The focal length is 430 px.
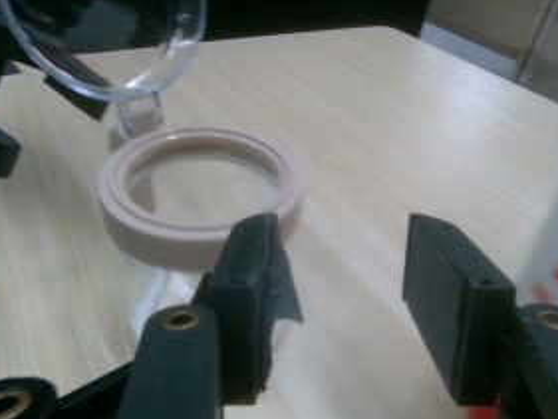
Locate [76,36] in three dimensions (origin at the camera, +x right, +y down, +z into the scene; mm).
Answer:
(-85, -73, 188)

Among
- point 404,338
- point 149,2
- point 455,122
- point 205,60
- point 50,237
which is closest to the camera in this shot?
point 149,2

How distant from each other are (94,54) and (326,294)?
6.65 inches

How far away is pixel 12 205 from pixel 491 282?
30.6cm

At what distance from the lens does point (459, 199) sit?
0.333m

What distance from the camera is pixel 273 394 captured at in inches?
7.89

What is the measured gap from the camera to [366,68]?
0.533 meters

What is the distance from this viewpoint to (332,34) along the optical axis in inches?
24.37

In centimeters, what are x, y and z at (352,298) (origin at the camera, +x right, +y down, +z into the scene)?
(4.3, 5.2, 24.8)

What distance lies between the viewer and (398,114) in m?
0.441

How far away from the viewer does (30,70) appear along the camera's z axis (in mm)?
450

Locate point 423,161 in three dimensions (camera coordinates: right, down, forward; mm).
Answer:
(128, -42, 373)

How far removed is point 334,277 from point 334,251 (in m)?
0.023

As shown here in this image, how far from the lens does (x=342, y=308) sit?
0.242 meters

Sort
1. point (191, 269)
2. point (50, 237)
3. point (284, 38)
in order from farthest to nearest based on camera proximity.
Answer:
point (284, 38) > point (50, 237) > point (191, 269)

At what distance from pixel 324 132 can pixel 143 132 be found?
0.232 metres

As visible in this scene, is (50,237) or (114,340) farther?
(50,237)

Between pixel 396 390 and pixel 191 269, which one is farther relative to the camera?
pixel 396 390

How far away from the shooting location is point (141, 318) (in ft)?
0.748

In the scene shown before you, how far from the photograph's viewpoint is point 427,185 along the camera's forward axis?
0.345 meters

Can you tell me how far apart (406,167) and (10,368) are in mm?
303

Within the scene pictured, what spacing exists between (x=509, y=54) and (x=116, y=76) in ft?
5.717

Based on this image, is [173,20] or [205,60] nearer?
[173,20]
